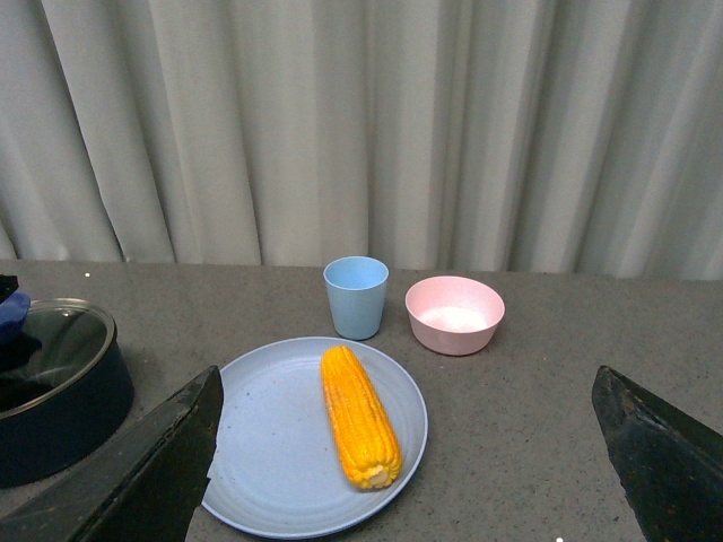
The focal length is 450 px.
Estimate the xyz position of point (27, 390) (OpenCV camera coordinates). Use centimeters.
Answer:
(-36.4, 12.3, 48.4)

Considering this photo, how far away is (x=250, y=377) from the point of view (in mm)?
483

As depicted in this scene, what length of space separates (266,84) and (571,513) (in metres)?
0.585

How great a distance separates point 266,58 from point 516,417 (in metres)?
0.523

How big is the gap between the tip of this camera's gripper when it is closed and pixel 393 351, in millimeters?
445

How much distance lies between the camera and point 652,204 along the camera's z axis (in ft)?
2.080

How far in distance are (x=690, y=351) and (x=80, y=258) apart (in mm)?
894

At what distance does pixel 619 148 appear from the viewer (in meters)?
0.637

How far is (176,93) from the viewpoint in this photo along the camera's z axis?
22.72 inches

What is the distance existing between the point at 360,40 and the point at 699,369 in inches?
22.11

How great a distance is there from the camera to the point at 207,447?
91mm

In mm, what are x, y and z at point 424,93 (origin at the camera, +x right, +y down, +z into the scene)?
(81, -240, 586)

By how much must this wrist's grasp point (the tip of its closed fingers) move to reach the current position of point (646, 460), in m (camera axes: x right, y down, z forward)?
(0.045, 0.012, -0.017)

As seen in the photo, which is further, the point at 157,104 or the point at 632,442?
the point at 157,104

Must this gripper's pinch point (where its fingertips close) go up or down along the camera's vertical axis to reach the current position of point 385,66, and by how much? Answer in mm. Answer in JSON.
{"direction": "up", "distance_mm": 300}

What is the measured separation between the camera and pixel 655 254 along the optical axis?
69.0 centimetres

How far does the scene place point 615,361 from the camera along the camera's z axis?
1.703ft

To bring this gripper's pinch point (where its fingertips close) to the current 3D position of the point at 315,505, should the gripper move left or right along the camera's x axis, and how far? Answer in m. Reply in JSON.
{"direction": "left", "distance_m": 0.046}

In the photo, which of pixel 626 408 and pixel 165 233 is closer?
pixel 626 408

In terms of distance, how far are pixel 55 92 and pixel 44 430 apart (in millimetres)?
467

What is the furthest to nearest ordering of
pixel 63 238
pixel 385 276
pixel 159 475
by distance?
pixel 63 238 > pixel 385 276 > pixel 159 475

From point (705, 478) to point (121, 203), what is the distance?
74.3cm

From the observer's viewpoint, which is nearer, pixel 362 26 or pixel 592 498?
pixel 592 498

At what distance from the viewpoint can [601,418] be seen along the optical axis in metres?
0.098

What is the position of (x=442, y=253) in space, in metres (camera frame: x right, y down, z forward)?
(0.131, -0.038, 0.737)

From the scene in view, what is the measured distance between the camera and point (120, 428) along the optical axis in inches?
17.60

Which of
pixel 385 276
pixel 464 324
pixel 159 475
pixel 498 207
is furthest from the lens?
pixel 498 207
